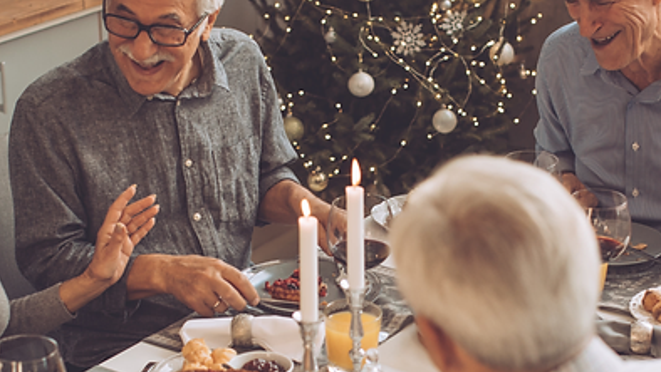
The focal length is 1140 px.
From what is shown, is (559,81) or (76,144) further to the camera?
(559,81)

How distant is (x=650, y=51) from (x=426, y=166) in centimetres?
138

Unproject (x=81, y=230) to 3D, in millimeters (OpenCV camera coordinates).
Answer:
(-509, 91, 2341)

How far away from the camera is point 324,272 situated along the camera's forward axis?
2156mm

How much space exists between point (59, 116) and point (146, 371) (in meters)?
0.71

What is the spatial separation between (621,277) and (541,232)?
4.22 feet

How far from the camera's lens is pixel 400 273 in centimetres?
108

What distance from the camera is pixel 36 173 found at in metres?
2.30

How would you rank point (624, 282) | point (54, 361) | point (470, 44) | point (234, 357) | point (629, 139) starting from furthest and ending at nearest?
point (470, 44) → point (629, 139) → point (624, 282) → point (234, 357) → point (54, 361)

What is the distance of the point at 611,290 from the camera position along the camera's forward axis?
215 centimetres

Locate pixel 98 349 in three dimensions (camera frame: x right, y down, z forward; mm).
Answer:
(-473, 334, 2321)

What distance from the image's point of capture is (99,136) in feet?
7.72

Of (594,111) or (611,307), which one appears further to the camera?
(594,111)

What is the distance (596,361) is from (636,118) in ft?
5.28

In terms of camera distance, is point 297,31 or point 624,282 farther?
point 297,31

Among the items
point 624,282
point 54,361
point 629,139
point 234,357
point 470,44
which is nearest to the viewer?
point 54,361

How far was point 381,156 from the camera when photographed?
3.73m

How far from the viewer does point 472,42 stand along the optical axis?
145 inches

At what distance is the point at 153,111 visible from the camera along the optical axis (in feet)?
7.91

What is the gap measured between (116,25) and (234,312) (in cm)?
65

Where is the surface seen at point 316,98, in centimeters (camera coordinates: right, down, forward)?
(-5, -29, 382)

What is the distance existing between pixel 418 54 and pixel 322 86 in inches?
14.0

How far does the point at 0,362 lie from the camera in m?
1.43
